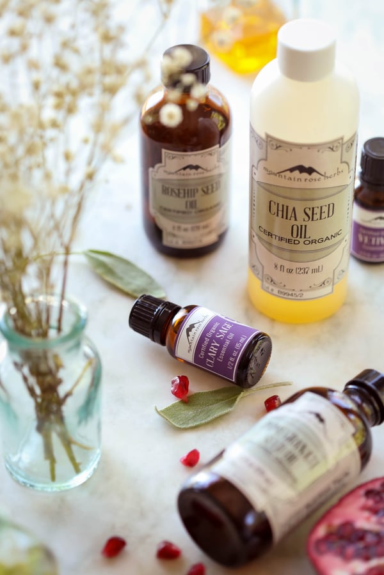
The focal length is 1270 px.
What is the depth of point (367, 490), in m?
0.551
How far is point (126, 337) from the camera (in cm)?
65.6
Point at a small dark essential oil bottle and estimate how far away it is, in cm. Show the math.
Position in the image: (185, 161)
Edge pixels: (184, 257), (187, 44)
Span in pixels = sqrt((187 - 184)**2 + (257 - 44)**2) = 213 px
Real span ~ 11.1 cm
Distance from the camera = focal length * real span / span in pixels = 1270 * 11.1 / 213 = 66.2 cm
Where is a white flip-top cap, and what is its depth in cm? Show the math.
Position in the image: (306, 49)
Edge pixels: (303, 81), (309, 18)
Span in pixels = sqrt((309 - 303)**2 + (81 - 18)**2) = 63 px
Real span ~ 2.9 cm
Distance from the camera = focal length * real span / span in pixels = 1270 * 2.9 / 63 = 58.5 cm
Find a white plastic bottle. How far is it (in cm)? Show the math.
Position in the image: (302, 177)
Edge pixels: (297, 320), (307, 18)
Span in pixels = sqrt((307 - 297)**2 + (320 - 18)**2) = 302 px
Real span ~ 14.3 cm
Distance from the camera = focal length * real span / span in pixels = 1270 * 14.3 / 302 = 60.1 cm
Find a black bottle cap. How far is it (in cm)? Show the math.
Position in the image: (152, 317)
Edge pixels: (138, 333), (165, 301)
Span in pixels = sqrt((165 - 138)**2 + (333 - 301)**2) = 42 px
Real span ~ 2.1 cm
Distance from the camera = focal length * real span / span in pixels = 1270 * 2.1 / 42 = 63.5 cm
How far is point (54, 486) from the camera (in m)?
0.579
